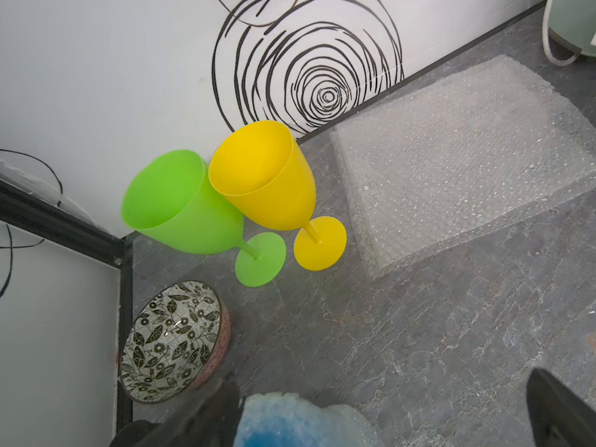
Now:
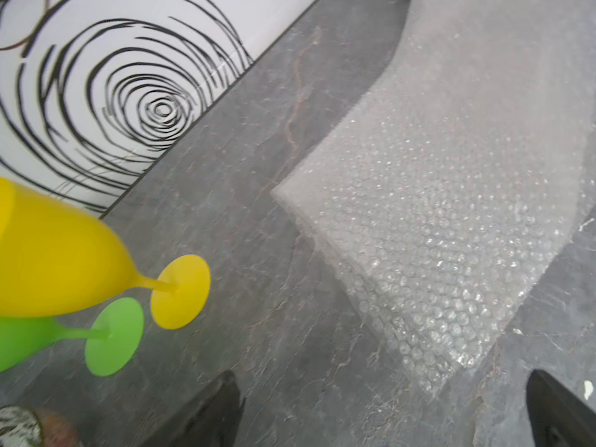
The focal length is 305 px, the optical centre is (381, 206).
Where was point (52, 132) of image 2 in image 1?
[255, 91]
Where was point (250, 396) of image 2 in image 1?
[366, 344]
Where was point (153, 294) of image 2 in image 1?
[297, 237]
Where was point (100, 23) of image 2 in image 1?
[318, 23]
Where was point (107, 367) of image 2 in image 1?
[251, 280]
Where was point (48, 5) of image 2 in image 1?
[295, 3]
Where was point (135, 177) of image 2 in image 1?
hidden
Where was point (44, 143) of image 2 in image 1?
[247, 98]
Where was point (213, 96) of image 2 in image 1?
[365, 97]
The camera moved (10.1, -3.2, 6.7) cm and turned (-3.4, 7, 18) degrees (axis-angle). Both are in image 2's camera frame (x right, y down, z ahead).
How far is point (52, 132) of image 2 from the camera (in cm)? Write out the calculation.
Same point in image 1: (255, 91)
Lens distortion: small, but non-square pixels can throw off triangulation
Depth by eye ≈ 36.9 cm
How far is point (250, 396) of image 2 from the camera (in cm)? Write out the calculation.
Same point in image 1: (366, 344)
Lens distortion: small, but non-square pixels can throw off triangulation
Depth by eye ≈ 27.1 cm
